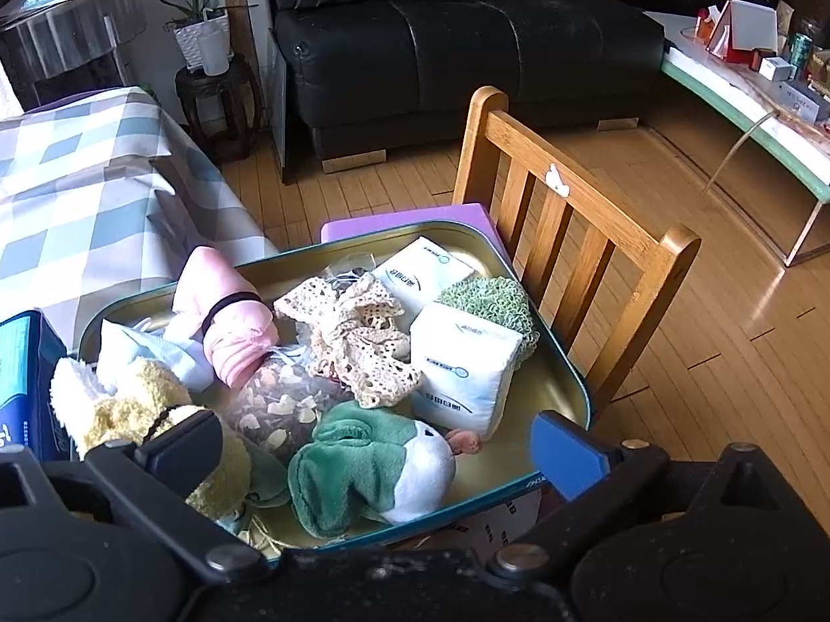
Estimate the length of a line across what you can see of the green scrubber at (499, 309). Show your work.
Physical size ≈ 5.6 cm
Opposite edges: (464, 281), (538, 340)
Size in the image = √((538 - 464)² + (340 - 281)²) = 95 px
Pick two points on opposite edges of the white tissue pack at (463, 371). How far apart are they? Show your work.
Physical size ≈ 4.9 cm
Opposite edges: (411, 357), (509, 385)
Size in the image = √((509 - 411)² + (385 - 357)²) = 102 px
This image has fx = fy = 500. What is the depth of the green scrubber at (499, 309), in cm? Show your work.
Depth = focal length × physical size / size in the image = 500 × 5.6 / 95 = 29.5 cm
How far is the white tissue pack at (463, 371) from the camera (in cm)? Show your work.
Depth = focal length × physical size / size in the image = 500 × 4.9 / 102 = 24.0 cm
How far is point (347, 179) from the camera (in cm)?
109.8
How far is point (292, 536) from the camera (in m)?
0.226
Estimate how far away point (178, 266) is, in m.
0.413
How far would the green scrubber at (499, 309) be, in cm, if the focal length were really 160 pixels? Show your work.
Depth = focal length × physical size / size in the image = 160 × 5.6 / 95 = 9.4 cm
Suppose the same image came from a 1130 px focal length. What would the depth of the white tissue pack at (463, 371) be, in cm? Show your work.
Depth = focal length × physical size / size in the image = 1130 × 4.9 / 102 = 54.3 cm
